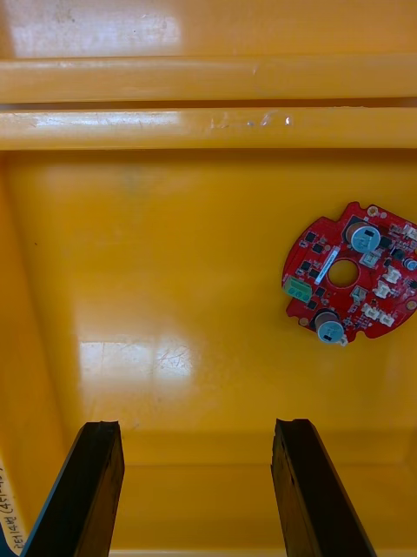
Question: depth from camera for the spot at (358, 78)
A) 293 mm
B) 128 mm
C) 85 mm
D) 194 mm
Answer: B

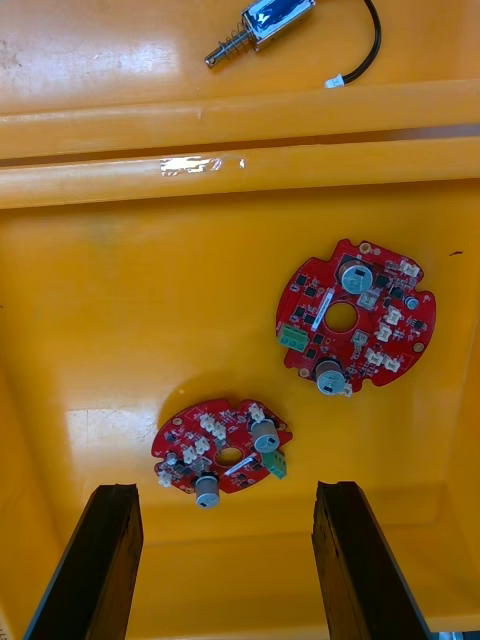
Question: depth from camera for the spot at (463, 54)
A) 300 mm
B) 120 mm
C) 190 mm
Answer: C

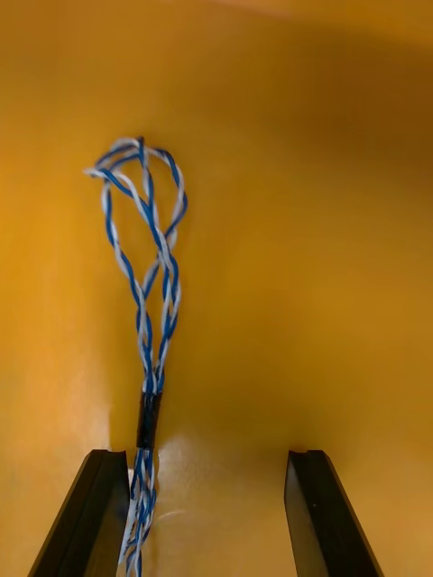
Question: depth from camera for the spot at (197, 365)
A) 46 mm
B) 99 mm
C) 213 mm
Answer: B

